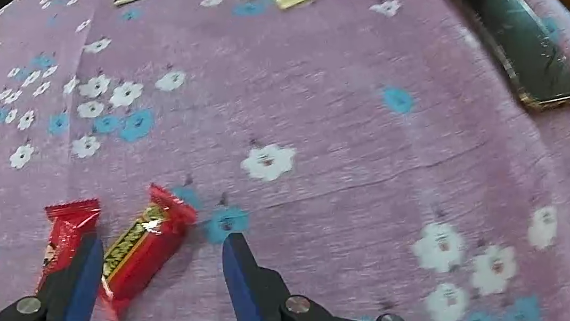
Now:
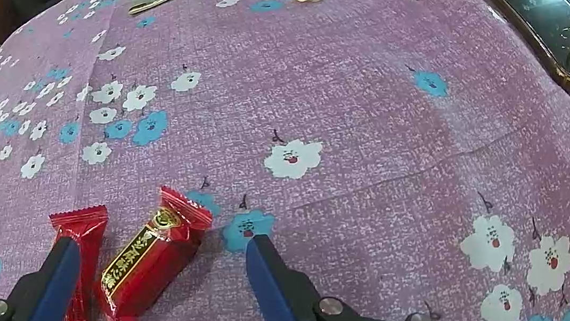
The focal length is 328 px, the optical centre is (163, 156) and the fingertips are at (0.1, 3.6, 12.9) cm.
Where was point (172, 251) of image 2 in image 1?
[161, 242]
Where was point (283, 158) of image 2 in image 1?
[259, 160]
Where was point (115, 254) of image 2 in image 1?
[108, 244]
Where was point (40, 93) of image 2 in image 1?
[26, 80]
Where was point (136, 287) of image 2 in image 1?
[130, 274]
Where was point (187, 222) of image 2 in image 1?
[174, 216]
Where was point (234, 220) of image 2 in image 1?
[214, 215]
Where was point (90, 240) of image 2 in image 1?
[84, 230]
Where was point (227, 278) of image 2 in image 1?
[208, 266]
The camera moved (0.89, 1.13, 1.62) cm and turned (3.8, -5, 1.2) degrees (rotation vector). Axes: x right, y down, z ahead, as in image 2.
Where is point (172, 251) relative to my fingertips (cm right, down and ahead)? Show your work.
Same point in image 1: (161, 242)
Lens distortion: small
With the camera's turn undone = (161, 242) rotated by (-3.8, 5, -1.2) degrees = (192, 266)
Parallax in x = 192 - 172 = 20 px
Pixels from centre = 192 - 163 = 29 px
Depth = (focal length * move right - pixels from centre * move ahead) / parallax = (328 * 0.89 - 29 * 1.62) / 20 = (291.92 - 46.98) / 20 = 244.94 / 20 = 12.2 cm
Right of the camera ~ 0.3 cm
Down from the camera ~ 3.7 cm
From the fingertips = (right, down, depth) - fingertips = (0.3, 3.7, 12.2) - (0.1, 3.6, 12.9) = (0.2, 0.1, -0.7) cm
Would the fingertips close on that exact spot? yes
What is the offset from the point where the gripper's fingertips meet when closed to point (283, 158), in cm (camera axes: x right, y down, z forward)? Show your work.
Same point in image 1: (259, 160)
Lens distortion: small
With the camera's turn undone = (259, 160) rotated by (-3.8, 5, -1.2) degrees = (292, 180)
Parallax in y = 180 - 158 = 22 px
Pixels from centre = 180 - 156 = 24 px
Depth = (focal length * move down - pixels from centre * move ahead) / parallax = (328 * 1.13 - 24 * 1.62) / 22 = (370.64 - 38.88) / 22 = 331.76 / 22 = 15.1 cm
Right of the camera ~ 5.8 cm
Down from the camera ~ 0.1 cm
From the fingertips = (right, down, depth) - fingertips = (5.8, 0.1, 15.1) - (0.1, 3.6, 12.9) = (5.7, -3.5, 2.2) cm
Would the fingertips close on that exact spot? no
